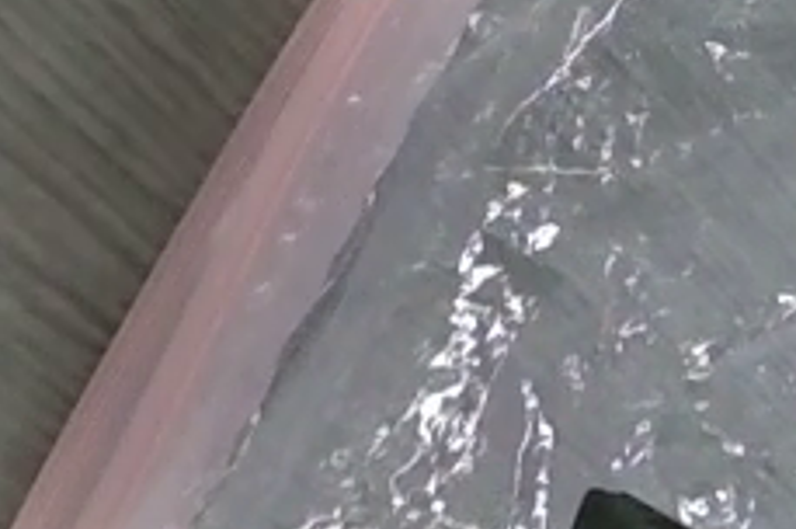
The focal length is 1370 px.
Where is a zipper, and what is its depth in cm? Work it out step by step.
Location: (241, 189)
Opposite edges: (170, 239), (299, 314)
Span in the image = sqrt((299 - 170)^2 + (314 - 239)^2) = 149 px
True span: about 2.1 cm
Distance from the camera = focal length * true span / span in the image = 1370 * 2.1 / 149 = 19.3 cm
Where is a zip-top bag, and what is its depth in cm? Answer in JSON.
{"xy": [766, 401], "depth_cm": 21.0}
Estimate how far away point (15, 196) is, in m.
0.18
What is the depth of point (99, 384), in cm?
19.3
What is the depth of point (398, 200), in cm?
18.9
